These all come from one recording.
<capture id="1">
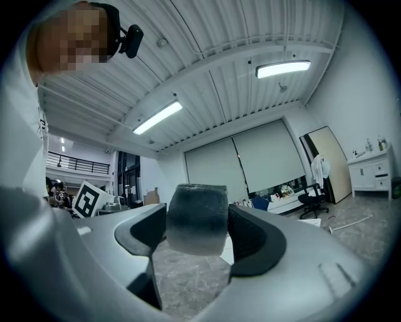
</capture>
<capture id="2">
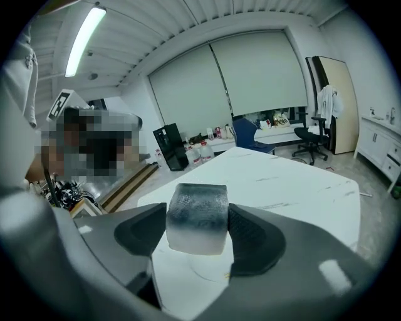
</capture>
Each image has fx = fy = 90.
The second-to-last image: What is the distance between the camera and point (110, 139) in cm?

About 200 centimeters.

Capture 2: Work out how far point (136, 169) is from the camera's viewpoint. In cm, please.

About 271 centimeters.

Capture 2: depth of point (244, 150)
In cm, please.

About 56 centimeters.

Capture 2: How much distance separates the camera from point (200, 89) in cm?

About 192 centimeters.

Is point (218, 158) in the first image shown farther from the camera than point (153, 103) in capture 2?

Yes.

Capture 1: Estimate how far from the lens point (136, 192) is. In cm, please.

About 457 centimeters.

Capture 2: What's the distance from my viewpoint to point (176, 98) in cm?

About 216 centimeters.

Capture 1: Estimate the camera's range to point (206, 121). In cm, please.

About 260 centimeters.

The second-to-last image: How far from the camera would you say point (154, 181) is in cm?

About 373 centimeters.

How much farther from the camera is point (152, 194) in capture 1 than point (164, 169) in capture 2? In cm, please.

89 centimeters.

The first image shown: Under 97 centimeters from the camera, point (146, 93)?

No.

